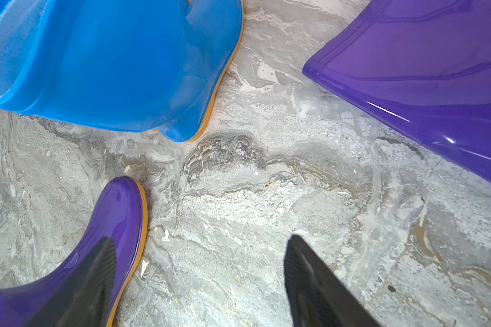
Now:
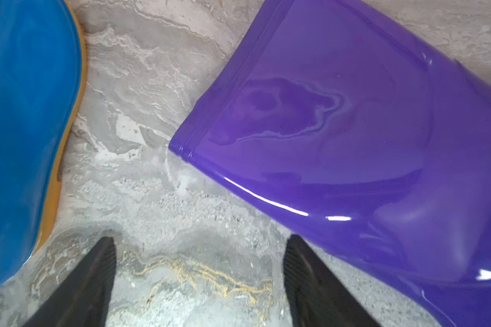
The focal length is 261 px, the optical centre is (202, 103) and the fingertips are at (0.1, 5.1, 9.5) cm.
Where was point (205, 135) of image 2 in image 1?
[331, 61]
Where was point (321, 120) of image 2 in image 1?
[429, 53]
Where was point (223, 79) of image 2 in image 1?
[348, 30]
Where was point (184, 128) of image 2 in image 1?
[315, 57]
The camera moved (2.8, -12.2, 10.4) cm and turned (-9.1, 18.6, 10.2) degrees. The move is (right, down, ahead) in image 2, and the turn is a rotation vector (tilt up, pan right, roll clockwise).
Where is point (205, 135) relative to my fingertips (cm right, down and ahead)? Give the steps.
In image 1: (331, 61)
Lens distortion: small
With the camera's turn undone = (331, 61) rotated by (9.1, -18.6, -10.2) degrees = (229, 9)
Shift in y = 9 - 135 = -126 px
Pixels from centre = 9 - 103 = -94 px
Depth = (focal length * move down - pixels from centre * move ahead) / shift = (261 * (-12.2) - (-94) * 10.4) / (-126) = (-3184.2 - (-977.6)) / (-126) = -2206.6 / (-126) = 17.5 cm
Right of the camera = (x - centre x) * depth / focal length = (205 - 202) * 17.5 / 261 = 0.2 cm
Down from the camera = (y - centre y) * depth / focal length = (135 - 103) * 17.5 / 261 = 2.1 cm
From the fingertips = (right, down, depth) - fingertips = (0.2, 2.1, 17.5) - (0.1, 5.1, 9.5) = (0.1, -3.0, 8.0) cm
Would closing now pinch that exact spot? no
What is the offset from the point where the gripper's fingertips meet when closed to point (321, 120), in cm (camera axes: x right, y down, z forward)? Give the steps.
In image 1: (429, 53)
Lens distortion: small
With the camera's turn undone = (429, 53) rotated by (9.1, -18.6, -10.2) degrees = (304, -6)
Shift in y = -6 - 120 = -126 px
Pixels from centre = -6 - 103 = -109 px
Depth = (focal length * move down - pixels from centre * move ahead) / shift = (261 * (-12.2) - (-109) * 10.4) / (-126) = (-3184.2 - (-1133.6)) / (-126) = -2050.6 / (-126) = 16.3 cm
Right of the camera = (x - centre x) * depth / focal length = (321 - 202) * 16.3 / 261 = 7.4 cm
Down from the camera = (y - centre y) * depth / focal length = (120 - 103) * 16.3 / 261 = 1.1 cm
From the fingertips = (right, down, depth) - fingertips = (7.4, 1.1, 16.3) - (0.1, 5.1, 9.5) = (7.3, -4.0, 6.8) cm
Would closing now pinch that exact spot? no
